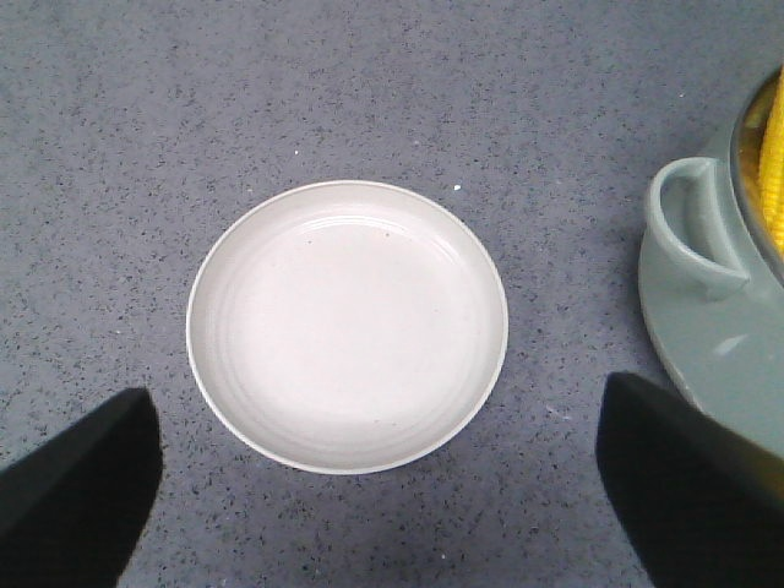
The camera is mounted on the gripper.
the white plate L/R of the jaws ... Left
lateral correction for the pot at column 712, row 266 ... Right
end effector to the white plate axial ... 24.8cm
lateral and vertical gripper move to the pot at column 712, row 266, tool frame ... Right: 15.5cm, then down: 3.1cm
